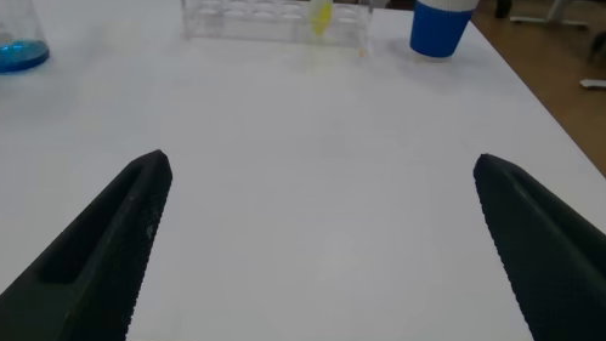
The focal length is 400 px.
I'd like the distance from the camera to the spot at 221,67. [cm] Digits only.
46
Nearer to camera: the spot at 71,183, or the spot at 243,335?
spot at 243,335
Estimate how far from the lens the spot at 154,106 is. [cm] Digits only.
40
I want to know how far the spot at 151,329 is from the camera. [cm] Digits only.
22
